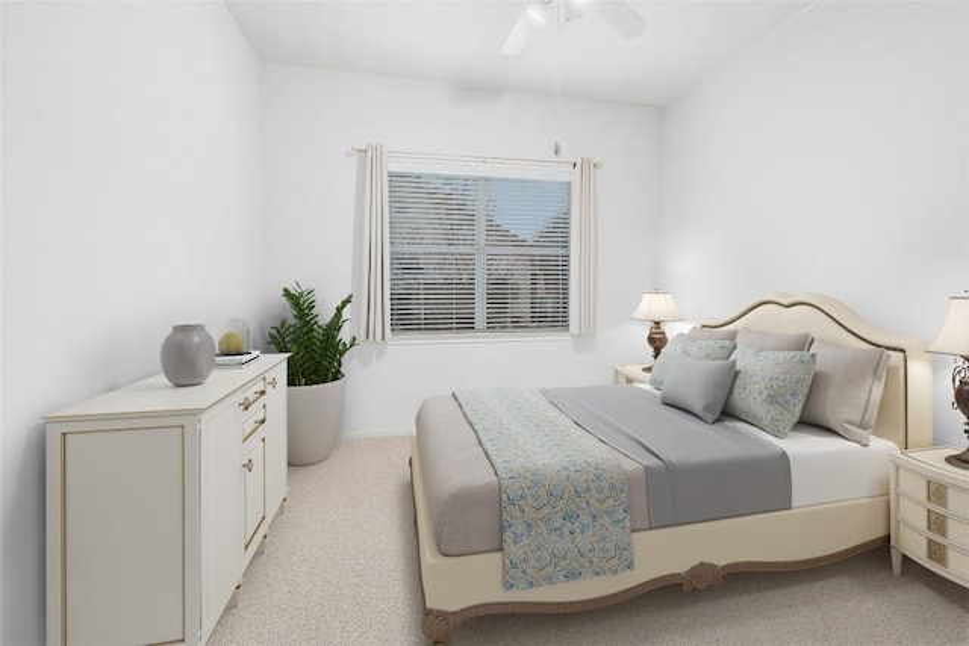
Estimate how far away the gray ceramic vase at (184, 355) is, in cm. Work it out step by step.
Edges: (188, 323), (188, 386)
Physical span ≈ 24.3 cm
Apparent span = 386 − 323 = 63 px
Focal length ≈ 460 px
Depth = focal length × physical span / apparent span = 460 × 24.3 / 63 = 177.4 cm
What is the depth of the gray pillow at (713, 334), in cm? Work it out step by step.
Edges: (687, 333), (737, 334)
Physical span ≈ 33.0 cm
Apparent span = √((737 − 687)² + (334 − 333)²) = 50 px
Depth = focal length × physical span / apparent span = 460 × 33.0 / 50 = 303.6 cm
